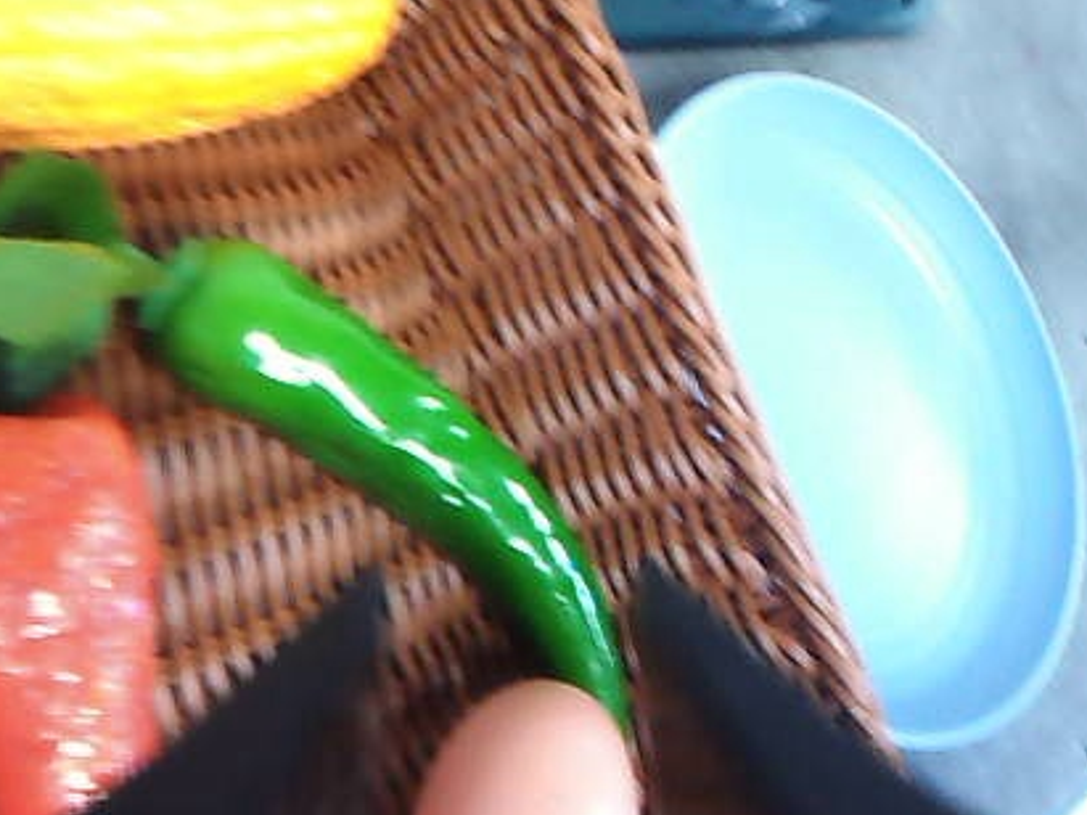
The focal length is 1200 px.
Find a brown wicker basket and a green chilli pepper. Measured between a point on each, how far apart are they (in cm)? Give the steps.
Brown wicker basket: at (472, 194), depth ~ 28.8 cm
Green chilli pepper: at (255, 334), depth ~ 22.5 cm
Gap in the image plane ~ 5.0 cm
Depth gap = 28.8 - 22.5 = 6.3 cm
Straight-line distance = sqrt(gap in the image plane**2 + depth gap**2) = sqrt(5.0**2 + 6.3**2) = 8.0 cm
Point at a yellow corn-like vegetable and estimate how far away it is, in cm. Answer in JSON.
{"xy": [11, 17], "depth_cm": 19.9}
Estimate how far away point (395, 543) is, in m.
0.265
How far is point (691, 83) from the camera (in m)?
0.392
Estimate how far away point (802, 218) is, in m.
0.399
